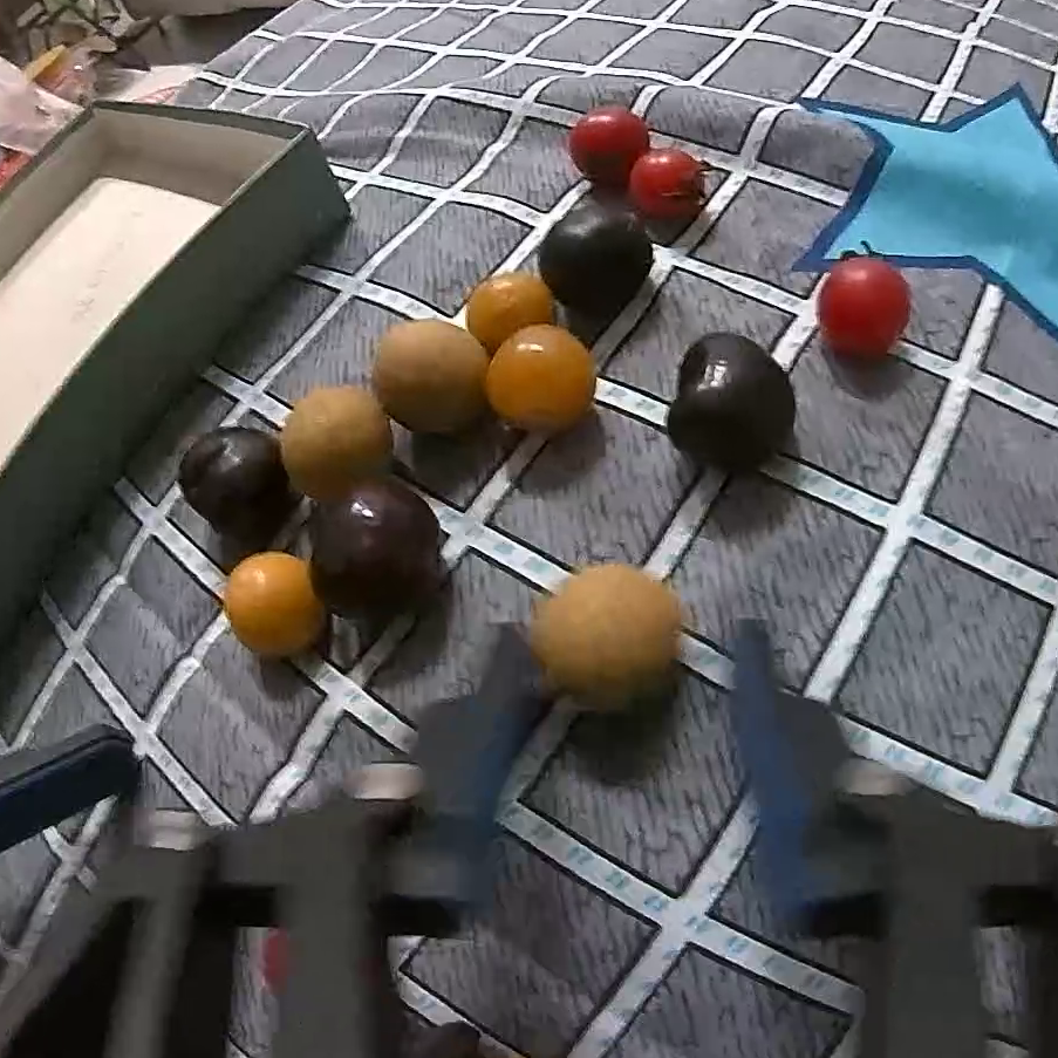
**Question:** After a left-right mirror of this image, would the lone dark plum sit in the left or right half?
**Answer:** left

**Question:** Which of the tan round fruit @ column 606, row 634 or the lone dark plum survives longer if the picture is cropped downward from its top?
**Answer:** the tan round fruit

